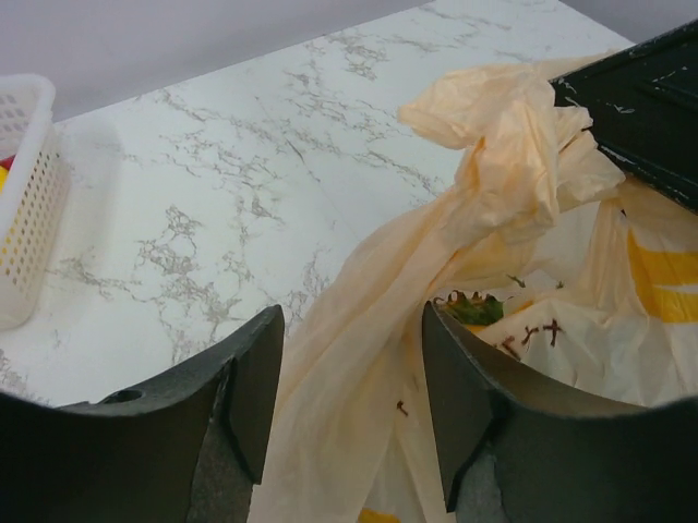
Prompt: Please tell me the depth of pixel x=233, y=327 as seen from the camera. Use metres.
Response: Roughly 0.374 m.

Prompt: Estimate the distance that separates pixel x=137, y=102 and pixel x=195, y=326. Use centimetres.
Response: Roughly 35.6 cm.

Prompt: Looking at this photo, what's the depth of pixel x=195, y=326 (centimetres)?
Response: Roughly 37.7 cm.

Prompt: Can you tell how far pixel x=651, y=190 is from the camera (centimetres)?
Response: Roughly 13.7 cm.

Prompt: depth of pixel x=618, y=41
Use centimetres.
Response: Roughly 61.1 cm.

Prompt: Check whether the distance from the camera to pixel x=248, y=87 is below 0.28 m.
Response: No.

